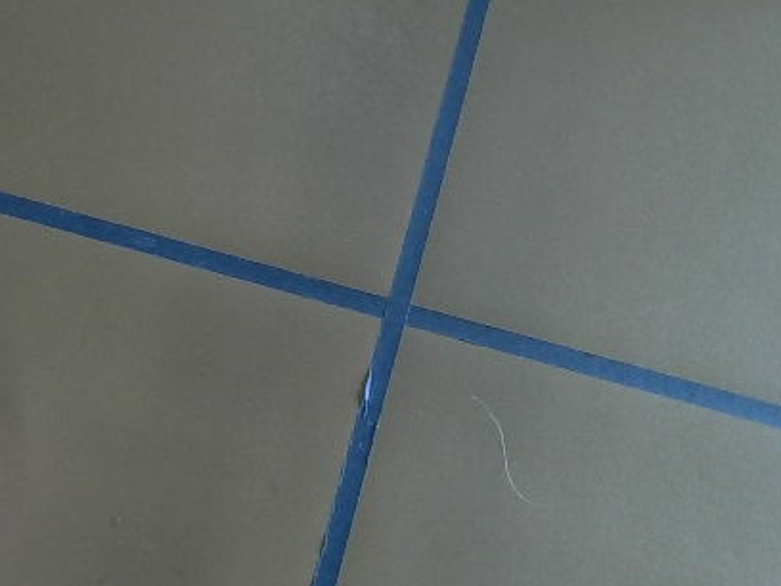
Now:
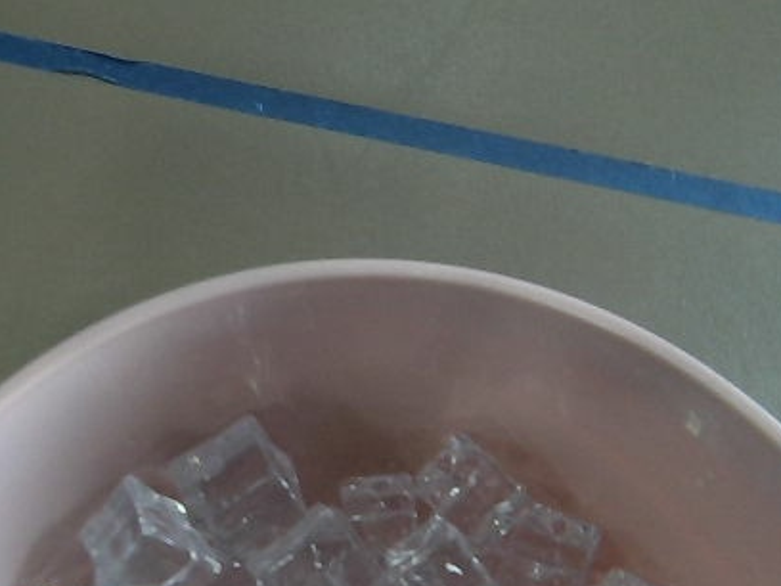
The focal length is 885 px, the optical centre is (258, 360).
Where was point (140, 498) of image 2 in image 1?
out of view
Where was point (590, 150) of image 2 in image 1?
[11, 192]
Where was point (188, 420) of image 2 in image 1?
out of view
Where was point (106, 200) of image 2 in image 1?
out of view
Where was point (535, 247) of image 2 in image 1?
out of view
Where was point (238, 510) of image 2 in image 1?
out of view
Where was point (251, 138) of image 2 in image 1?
out of view
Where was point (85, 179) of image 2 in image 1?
out of view
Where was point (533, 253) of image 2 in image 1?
out of view
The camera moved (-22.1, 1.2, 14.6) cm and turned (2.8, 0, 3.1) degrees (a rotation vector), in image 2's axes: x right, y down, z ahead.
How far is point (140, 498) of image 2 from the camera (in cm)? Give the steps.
Same point in image 1: out of view, so can't triangulate
Depth by eye ≈ 20.6 cm
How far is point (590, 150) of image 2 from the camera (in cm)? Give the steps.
Same point in image 1: (11, 192)
Lens distortion: small
With the camera's turn undone = (11, 192) rotated by (-2.8, 0, -3.1) degrees = (5, 250)
Shift in x = 5 − 590 = -585 px
Pixels from centre = 5 − 258 = -253 px
Depth = (focal length × move right − pixels from centre × move ahead) / shift = (885 × (-22.1) − (-253) × 14.6) / (-585) = (-19558.5 − (-3693.8)) / (-585) = -15864.7 / (-585) = 27.1 cm
